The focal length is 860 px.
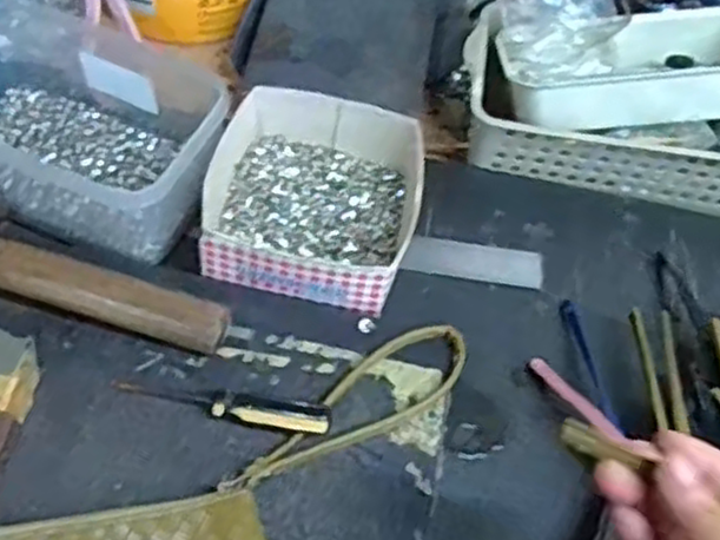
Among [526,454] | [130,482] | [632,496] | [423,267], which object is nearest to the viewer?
[632,496]

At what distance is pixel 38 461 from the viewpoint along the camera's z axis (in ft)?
1.524

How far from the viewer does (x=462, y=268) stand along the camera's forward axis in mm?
610

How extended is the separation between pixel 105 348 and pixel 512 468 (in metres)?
0.255

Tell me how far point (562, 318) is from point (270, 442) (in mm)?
227

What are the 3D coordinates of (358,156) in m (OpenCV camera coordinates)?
(-0.001, -0.083, 0.625)

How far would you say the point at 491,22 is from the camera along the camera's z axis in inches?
25.85

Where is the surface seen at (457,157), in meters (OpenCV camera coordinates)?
(0.077, -0.089, 0.678)

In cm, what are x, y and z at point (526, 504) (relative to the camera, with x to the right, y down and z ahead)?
(9.8, 13.8, 50.5)

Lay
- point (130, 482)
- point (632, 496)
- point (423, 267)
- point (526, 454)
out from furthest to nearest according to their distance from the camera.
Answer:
1. point (423, 267)
2. point (526, 454)
3. point (130, 482)
4. point (632, 496)

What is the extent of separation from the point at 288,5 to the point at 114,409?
0.386 metres

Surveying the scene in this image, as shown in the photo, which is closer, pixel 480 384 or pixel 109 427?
pixel 109 427

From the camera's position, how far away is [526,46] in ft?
2.180

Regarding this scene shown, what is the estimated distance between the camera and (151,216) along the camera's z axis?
0.580 m

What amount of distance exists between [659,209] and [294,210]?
281 millimetres

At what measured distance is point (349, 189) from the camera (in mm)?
617

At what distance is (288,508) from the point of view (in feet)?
1.523

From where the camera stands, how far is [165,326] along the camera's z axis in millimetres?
502

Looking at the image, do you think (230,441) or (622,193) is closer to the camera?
(230,441)

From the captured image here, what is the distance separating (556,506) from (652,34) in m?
0.375

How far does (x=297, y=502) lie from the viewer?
467mm

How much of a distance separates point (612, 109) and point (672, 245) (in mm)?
111

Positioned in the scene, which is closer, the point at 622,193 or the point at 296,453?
the point at 296,453
